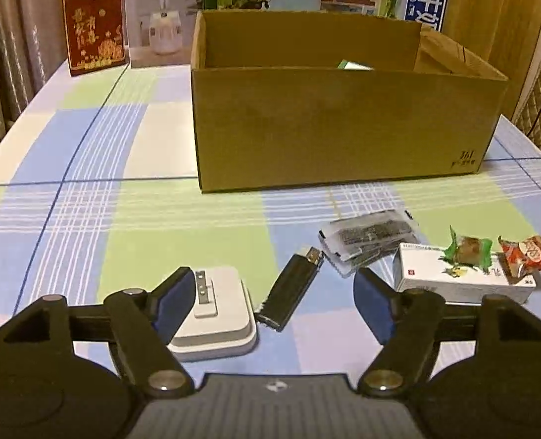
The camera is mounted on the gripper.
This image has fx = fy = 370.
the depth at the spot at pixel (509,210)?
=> about 14.4 inches
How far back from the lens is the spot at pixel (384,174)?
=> about 15.2 inches
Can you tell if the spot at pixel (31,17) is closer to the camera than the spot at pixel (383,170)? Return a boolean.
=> false
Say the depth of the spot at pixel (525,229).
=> about 13.5 inches
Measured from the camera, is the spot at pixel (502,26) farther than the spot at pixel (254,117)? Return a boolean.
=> true
